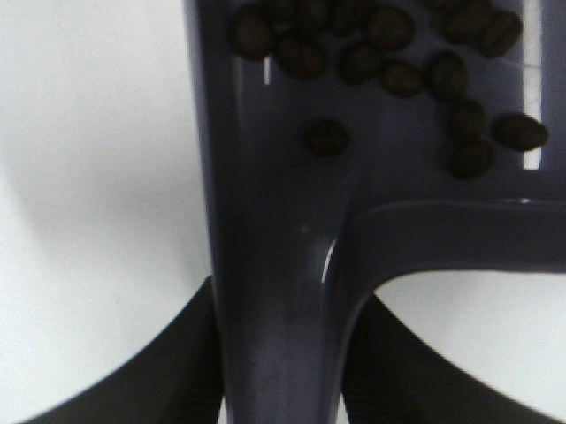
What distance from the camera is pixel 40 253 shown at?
13.5 cm

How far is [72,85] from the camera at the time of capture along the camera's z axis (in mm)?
105

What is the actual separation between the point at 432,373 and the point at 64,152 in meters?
0.101

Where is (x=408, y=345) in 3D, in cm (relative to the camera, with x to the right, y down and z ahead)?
(2.4, 2.9, 8.3)

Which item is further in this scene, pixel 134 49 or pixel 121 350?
pixel 121 350

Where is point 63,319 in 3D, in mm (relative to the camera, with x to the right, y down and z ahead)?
(-74, 43, 150)

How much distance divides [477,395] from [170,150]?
0.280ft

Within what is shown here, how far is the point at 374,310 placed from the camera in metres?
0.096

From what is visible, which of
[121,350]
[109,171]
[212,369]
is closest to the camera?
[212,369]

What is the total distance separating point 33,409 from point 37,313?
60mm

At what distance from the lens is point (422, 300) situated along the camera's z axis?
134 millimetres

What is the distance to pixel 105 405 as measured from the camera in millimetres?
63

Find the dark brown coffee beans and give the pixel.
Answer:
(402, 77)

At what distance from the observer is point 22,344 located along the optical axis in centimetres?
15.9

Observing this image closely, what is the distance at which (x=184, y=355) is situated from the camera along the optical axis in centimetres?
7.9

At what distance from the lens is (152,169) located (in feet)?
0.381

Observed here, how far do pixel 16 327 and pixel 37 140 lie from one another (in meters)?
0.079

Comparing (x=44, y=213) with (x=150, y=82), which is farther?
(x=44, y=213)
